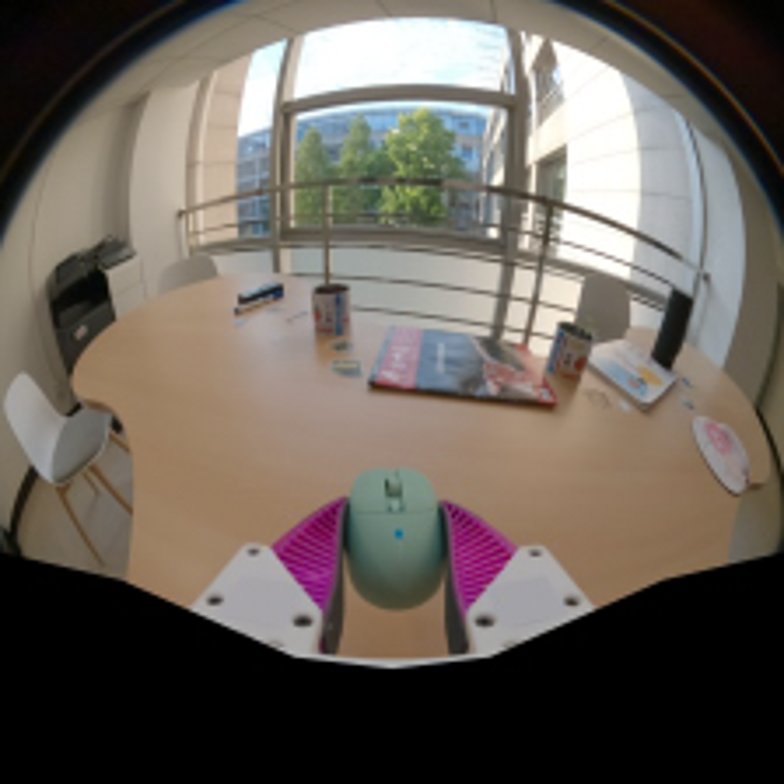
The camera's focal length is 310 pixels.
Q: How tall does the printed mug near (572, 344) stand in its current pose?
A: roughly 8.2 centimetres
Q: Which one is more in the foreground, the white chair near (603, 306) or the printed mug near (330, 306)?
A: the printed mug
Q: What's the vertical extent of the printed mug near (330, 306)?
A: roughly 8.0 centimetres
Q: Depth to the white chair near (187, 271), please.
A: roughly 122.9 centimetres
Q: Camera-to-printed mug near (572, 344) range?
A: roughly 43.1 centimetres
